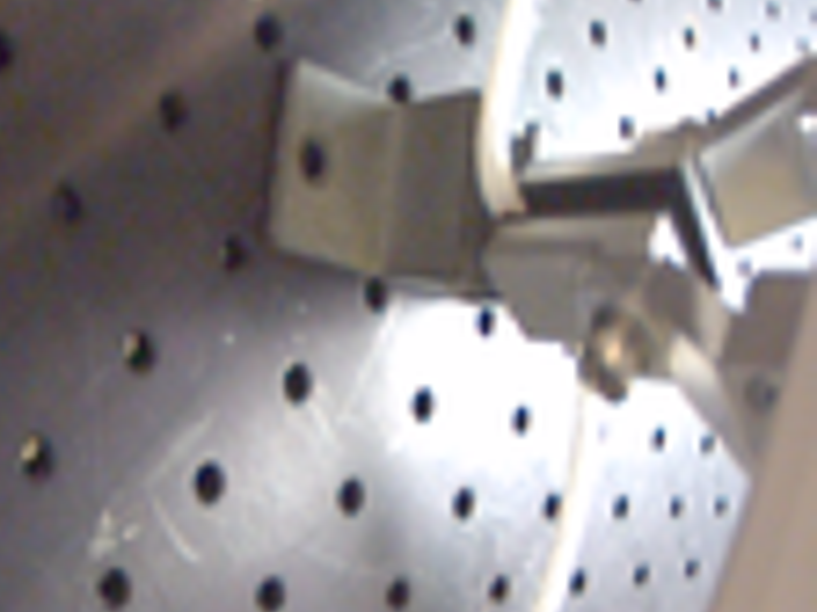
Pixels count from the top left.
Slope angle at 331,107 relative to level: 2°
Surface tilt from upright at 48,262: 90°
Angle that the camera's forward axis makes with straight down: 39°
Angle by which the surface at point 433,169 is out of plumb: 1°
